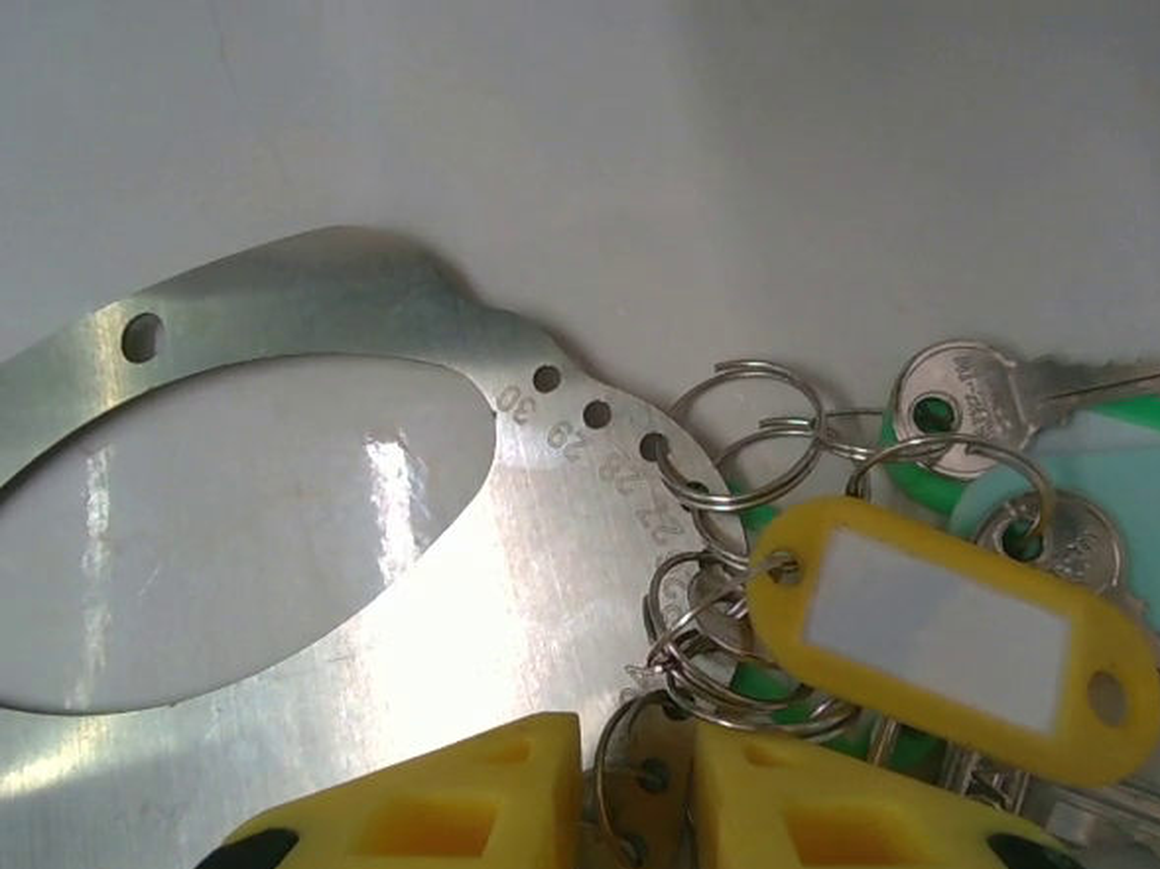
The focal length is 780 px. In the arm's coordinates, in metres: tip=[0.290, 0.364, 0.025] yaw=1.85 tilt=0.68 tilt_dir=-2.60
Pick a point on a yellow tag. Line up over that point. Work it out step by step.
Yellow tag: pixel (999, 659)
Going straight down, the gripper lands at: (640, 747)
Offset right in the picture ~ 0.041 m
Offset up in the picture ~ 0.011 m
Picture right, in the arm's axes = (cos(yaw), sin(yaw)) = (cos(1.85), sin(1.85)) = (-0.276, 0.961)
Picture up, in the arm's axes = (-sin(yaw), cos(yaw)) = (-0.961, -0.276)
Move = offset right * picture right + offset up * picture up = 0.041 * (-0.276, 0.961) + 0.011 * (-0.961, -0.276) = (-0.022, 0.036) m
New position = tip + move = (0.290, 0.364) + (-0.022, 0.036) = (0.268, 0.400) m
Distance to move = sqrt((-0.022)**2 + 0.036**2) = 0.042 m
Lined up to begin with (within 0.02 m)? 0.042 >= 0.02, so no
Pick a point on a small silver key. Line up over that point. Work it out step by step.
Small silver key: pixel (1123, 812)
Going straight down, the gripper lands at: (640, 747)
Offset right in the picture ~ 0.056 m
Offset up in the picture ~ -0.007 m
Picture right, in the arm's axes = (cos(yaw), sin(yaw)) = (cos(1.85), sin(1.85)) = (-0.276, 0.961)
Picture up, in the arm's axes = (-sin(yaw), cos(yaw)) = (-0.961, -0.276)
Move = offset right * picture right + offset up * picture up = 0.056 * (-0.276, 0.961) + (-0.007) * (-0.961, -0.276) = (-0.009, 0.056) m
New position = tip + move = (0.290, 0.364) + (-0.009, 0.056) = (0.281, 0.420) m
Distance to move = sqrt((-0.009)**2 + 0.056**2) = 0.057 m
Lined up to begin with (within 0.02 m)? 0.057 >= 0.02, so no
